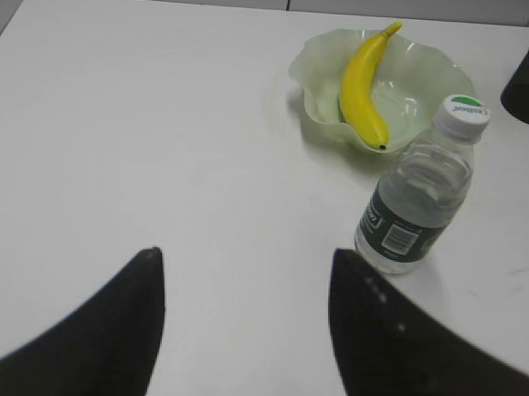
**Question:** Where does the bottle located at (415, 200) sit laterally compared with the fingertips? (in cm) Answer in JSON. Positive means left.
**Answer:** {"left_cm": -12.8}

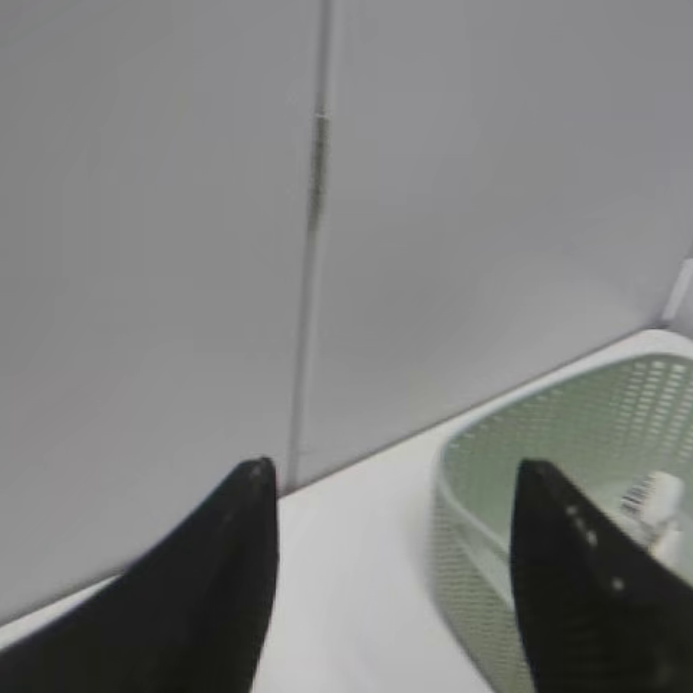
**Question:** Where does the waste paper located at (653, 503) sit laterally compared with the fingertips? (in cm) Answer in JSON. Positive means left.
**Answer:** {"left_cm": -15.4}

